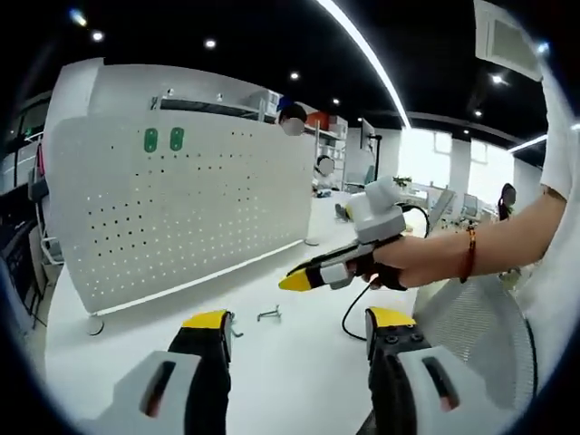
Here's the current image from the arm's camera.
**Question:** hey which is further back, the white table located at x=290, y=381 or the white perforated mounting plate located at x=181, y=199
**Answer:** The white perforated mounting plate.

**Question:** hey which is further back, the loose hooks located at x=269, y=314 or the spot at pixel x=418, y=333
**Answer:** The loose hooks located at x=269, y=314.

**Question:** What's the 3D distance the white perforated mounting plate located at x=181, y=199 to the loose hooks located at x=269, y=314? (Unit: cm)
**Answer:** About 27.5cm.

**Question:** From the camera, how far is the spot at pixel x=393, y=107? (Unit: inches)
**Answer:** About 155.7in.

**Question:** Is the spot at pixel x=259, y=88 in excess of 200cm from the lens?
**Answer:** Yes.

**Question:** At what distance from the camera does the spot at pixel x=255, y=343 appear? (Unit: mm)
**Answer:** About 258mm.

